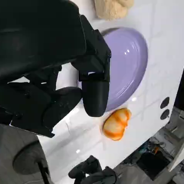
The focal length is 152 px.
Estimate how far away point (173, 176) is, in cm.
440.6
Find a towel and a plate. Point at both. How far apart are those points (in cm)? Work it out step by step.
Towel: pixel (111, 8), depth ~ 22.5 cm
Plate: pixel (127, 63), depth ~ 35.9 cm
Offset in the image plane ~ 8.0 cm
Depth offset = 35.9 - 22.5 = 13.4 cm
Straight-line distance = sqrt(offset in the image plane**2 + depth offset**2) = sqrt(8.0**2 + 13.4**2) = 15.6 cm
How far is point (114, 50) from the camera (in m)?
0.317
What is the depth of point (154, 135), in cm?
227.2
